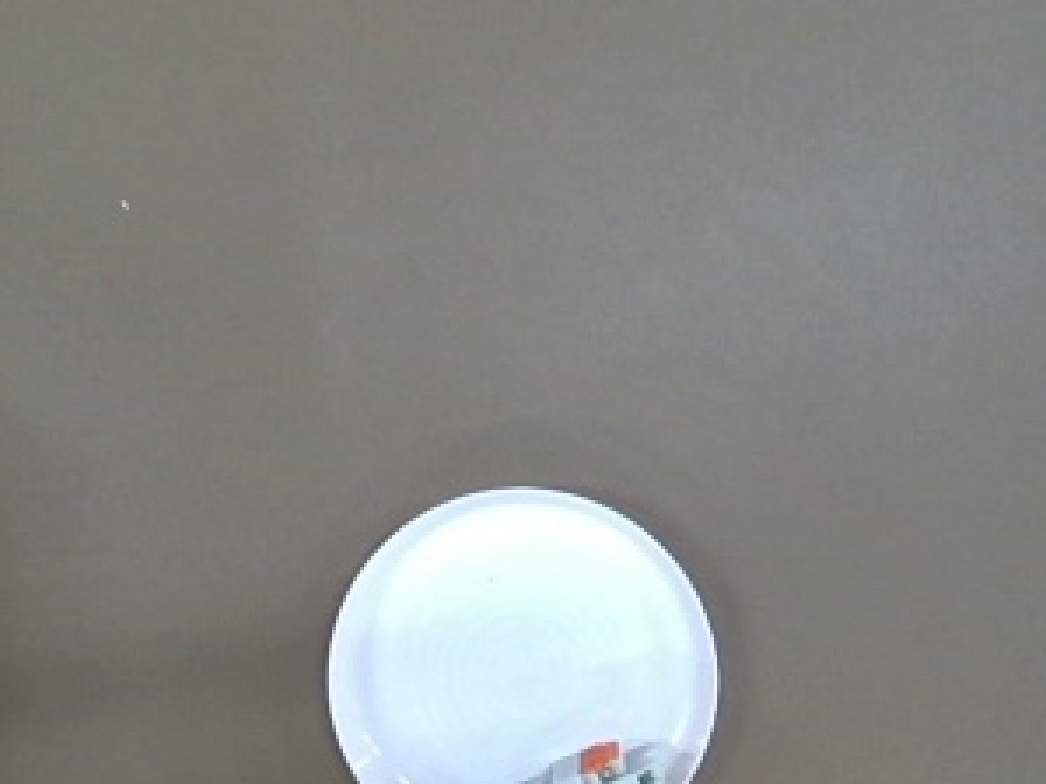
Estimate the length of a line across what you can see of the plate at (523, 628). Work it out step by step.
Physical size ≈ 18.3 cm
Edge pixels: (330, 680), (715, 680)
Apparent size = 715 - 330 = 385 px
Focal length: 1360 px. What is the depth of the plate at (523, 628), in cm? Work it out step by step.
Distance from the camera = focal length × physical size / apparent size = 1360 × 18.3 / 385 = 64.6 cm
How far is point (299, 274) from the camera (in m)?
0.636
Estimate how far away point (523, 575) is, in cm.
64.8
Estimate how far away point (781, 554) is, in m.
0.647
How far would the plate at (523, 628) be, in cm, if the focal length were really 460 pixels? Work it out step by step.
Distance from the camera = focal length × physical size / apparent size = 460 × 18.3 / 385 = 21.9 cm
